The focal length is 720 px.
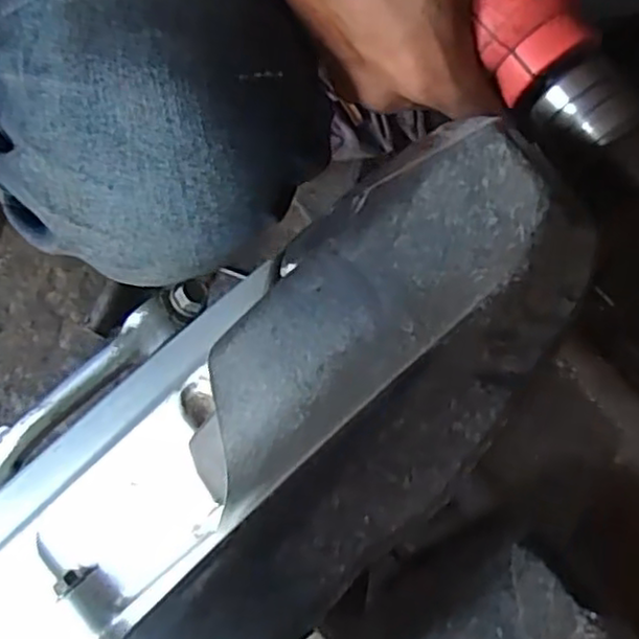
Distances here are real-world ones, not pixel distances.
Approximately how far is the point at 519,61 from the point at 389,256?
0.10 m

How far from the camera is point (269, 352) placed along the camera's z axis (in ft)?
0.62

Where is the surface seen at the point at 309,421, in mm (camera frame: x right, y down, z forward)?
(-3, 24, 173)

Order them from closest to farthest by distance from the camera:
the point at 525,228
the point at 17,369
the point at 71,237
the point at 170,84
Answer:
the point at 525,228 < the point at 170,84 < the point at 71,237 < the point at 17,369

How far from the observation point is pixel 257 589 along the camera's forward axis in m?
0.11

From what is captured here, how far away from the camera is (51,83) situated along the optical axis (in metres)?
0.23

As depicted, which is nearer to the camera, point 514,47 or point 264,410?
point 264,410

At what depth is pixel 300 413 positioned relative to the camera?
0.579 feet

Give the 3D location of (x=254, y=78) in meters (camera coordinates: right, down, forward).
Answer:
(-0.022, -0.081, 0.237)

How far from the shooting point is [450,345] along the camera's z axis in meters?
0.14

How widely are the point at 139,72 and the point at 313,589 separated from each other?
0.560ft

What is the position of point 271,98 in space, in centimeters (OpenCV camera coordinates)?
(-1.7, -7.5, 24.1)

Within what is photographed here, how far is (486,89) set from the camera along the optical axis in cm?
25.2

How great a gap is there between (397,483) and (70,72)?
0.565ft

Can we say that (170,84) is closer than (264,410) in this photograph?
No

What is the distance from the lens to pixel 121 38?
0.734ft

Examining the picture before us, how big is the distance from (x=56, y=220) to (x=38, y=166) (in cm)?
1.9

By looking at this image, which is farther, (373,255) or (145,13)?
(145,13)

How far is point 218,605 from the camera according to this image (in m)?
0.11

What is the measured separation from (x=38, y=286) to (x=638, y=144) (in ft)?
1.77

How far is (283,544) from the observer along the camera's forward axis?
0.370ft

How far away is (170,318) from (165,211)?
6.1cm

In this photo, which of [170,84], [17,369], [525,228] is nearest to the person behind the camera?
[525,228]
